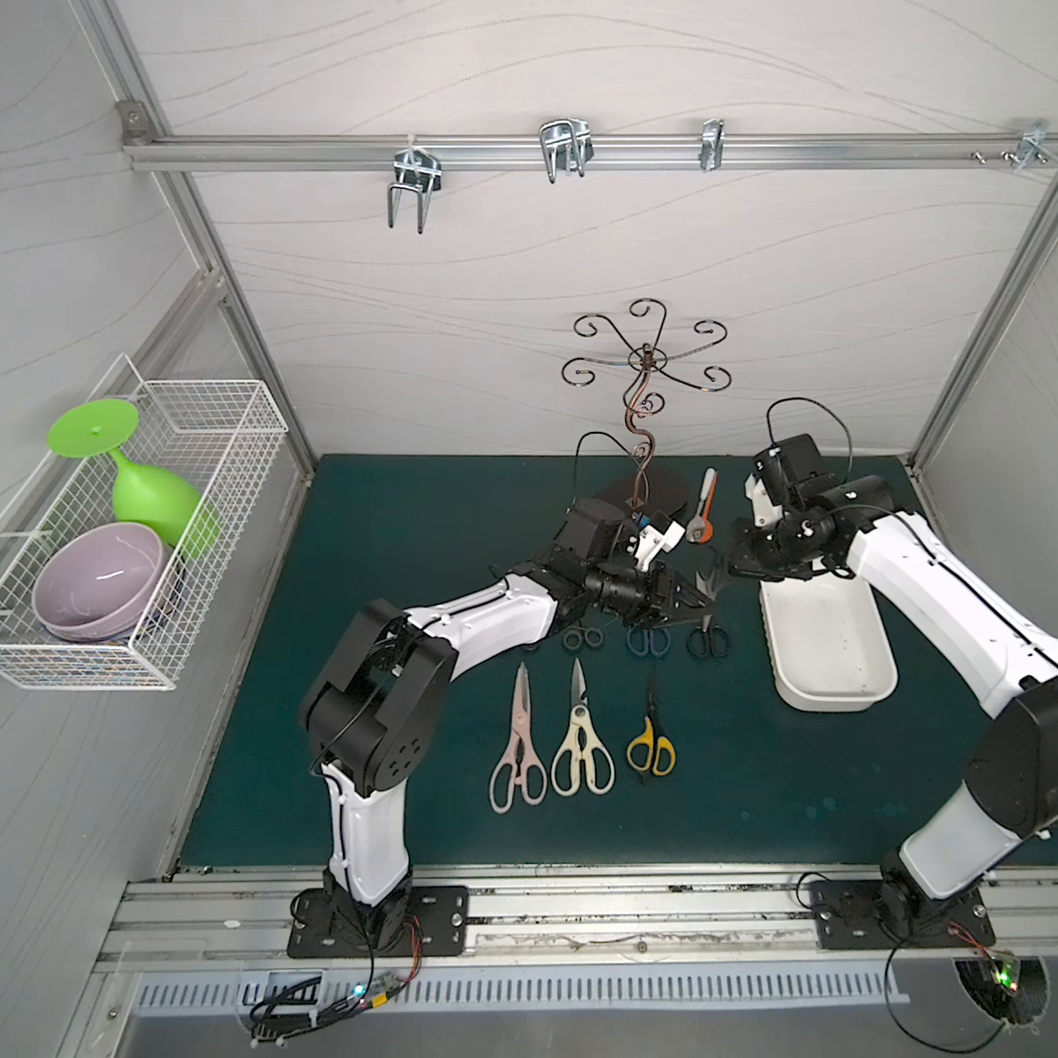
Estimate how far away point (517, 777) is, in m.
0.86
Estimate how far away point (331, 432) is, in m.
1.21
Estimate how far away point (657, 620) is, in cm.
77.5
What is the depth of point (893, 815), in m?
0.83
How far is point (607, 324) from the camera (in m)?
0.96
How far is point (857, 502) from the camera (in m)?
0.59
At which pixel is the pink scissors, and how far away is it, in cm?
(525, 769), 86.4 cm
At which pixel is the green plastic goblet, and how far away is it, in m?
(189, 523), 0.627 m
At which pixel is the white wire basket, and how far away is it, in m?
(113, 559), 0.629 m
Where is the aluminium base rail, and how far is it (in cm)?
(571, 919), 76.6 cm
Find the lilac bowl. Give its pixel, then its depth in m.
(111, 574), 0.646 m
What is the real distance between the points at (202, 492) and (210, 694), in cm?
44.0
